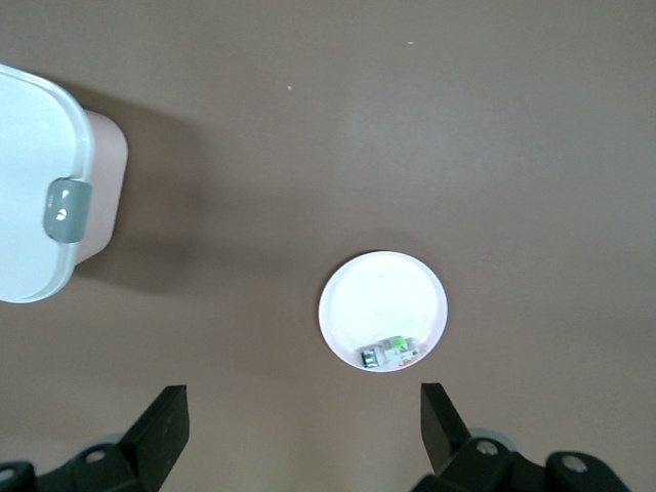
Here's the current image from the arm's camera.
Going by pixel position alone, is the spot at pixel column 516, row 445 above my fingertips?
no

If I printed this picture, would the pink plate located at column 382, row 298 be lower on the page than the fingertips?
no

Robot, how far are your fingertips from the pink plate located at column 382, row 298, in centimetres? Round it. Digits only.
43

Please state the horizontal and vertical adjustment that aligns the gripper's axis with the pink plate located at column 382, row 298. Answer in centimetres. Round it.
9 to the right, 6 down

